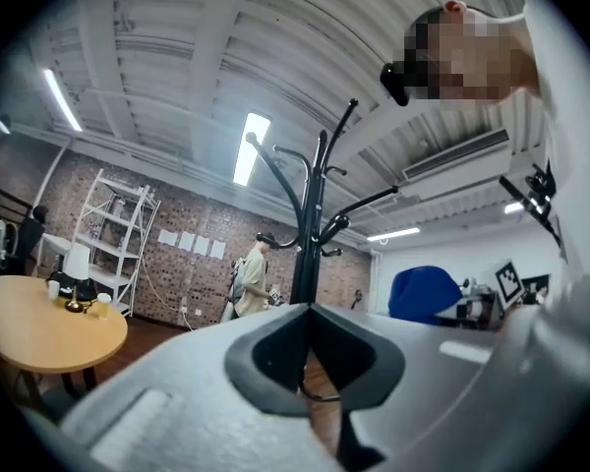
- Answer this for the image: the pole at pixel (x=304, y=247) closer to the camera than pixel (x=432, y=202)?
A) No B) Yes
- B)
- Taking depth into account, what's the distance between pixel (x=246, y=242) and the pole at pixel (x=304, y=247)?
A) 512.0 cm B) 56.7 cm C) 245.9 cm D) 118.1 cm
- C)
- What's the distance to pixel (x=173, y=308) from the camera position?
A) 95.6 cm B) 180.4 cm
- B)
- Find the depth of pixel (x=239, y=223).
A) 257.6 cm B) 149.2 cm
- A)
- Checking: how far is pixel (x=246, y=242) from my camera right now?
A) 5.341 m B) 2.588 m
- B)
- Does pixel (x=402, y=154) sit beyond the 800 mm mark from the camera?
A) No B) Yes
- B)
